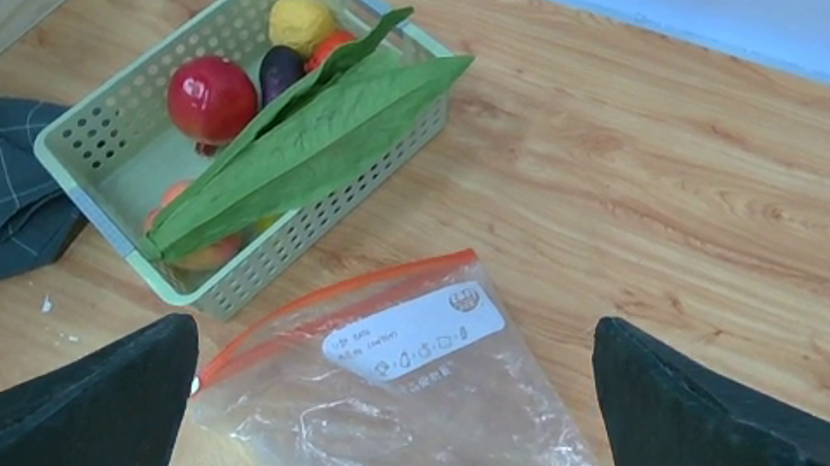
[request] Estimate the offset from the camera to the white label in inches, expressed along x right, y down, z forward.
[reply] (-0.7, 2.7, 19.2)
[request] Using the camera axes x right, y down, z forward, what are the x, y, z coordinates of the leaf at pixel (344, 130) in inches?
[reply] (-2.2, -3.3, 19.4)
